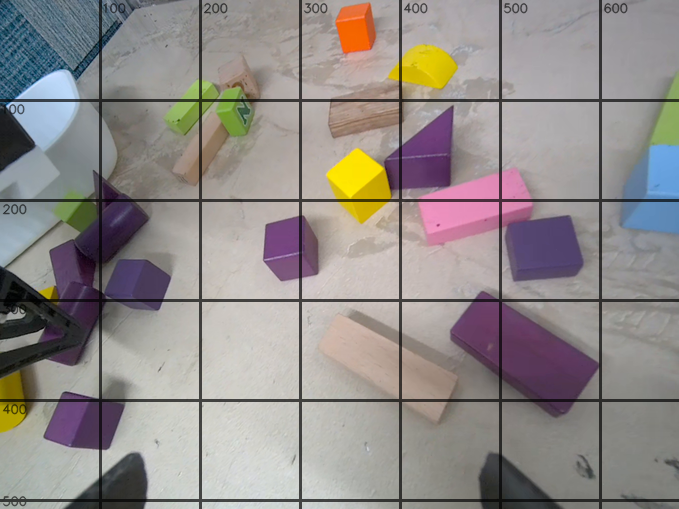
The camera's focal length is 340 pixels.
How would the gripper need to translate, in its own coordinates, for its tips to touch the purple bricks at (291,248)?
Left by 1.7 centimetres / up by 0.9 centimetres / forward by 14.7 centimetres
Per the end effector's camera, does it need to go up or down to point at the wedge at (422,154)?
Up
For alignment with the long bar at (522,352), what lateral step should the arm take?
Right by 10.2 centimetres
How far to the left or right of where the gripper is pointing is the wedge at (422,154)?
Right by 6.8 centimetres
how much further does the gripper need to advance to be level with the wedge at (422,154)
Approx. 17.0 centimetres
